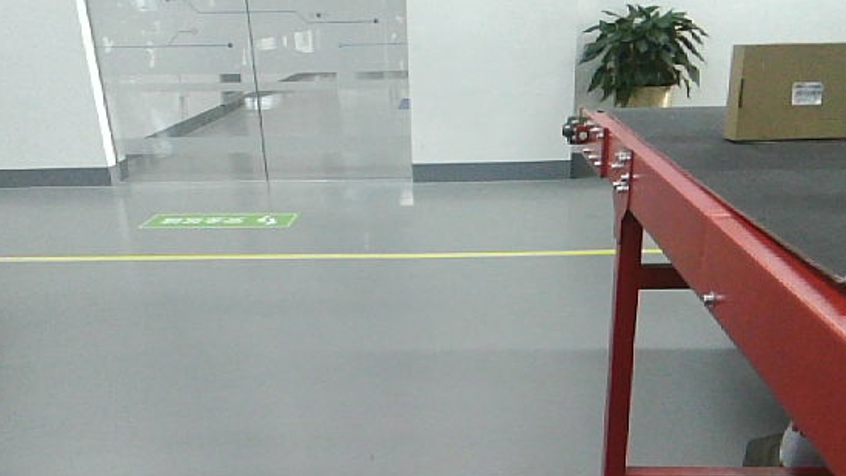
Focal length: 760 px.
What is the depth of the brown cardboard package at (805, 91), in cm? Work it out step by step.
Actual span ≈ 15.1 cm
Opposite edges: (805, 43), (806, 137)
Apparent span = √((806 - 805)² + (137 - 43)²) = 94 px
Depth = focal length · actual span / apparent span = 760 · 15.1 / 94 = 122.1 cm
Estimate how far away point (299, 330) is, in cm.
245.6
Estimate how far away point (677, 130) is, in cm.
145.2
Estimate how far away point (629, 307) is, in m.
1.382
